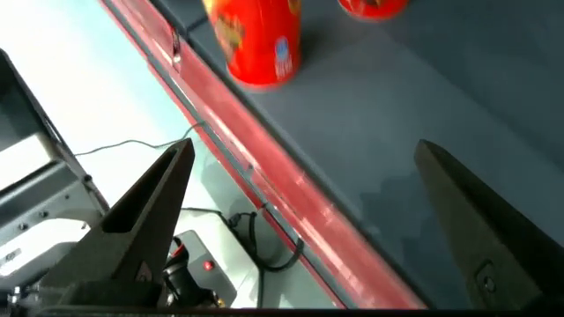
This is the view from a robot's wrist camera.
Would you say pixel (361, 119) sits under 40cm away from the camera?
Yep.

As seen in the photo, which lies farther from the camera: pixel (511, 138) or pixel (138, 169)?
pixel (138, 169)

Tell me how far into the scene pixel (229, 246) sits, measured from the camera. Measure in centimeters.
91.0

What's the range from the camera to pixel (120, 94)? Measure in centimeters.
134.7

